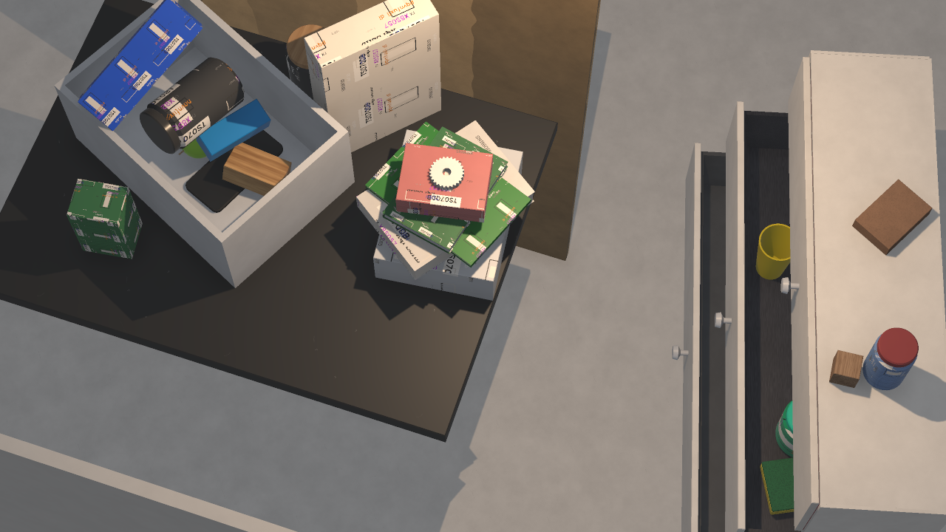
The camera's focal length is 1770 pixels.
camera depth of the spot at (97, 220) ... 2.67 m.
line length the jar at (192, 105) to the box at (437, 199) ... 0.41 m.
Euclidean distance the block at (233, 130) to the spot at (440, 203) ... 0.38 m.
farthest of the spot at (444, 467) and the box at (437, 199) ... The spot at (444, 467).
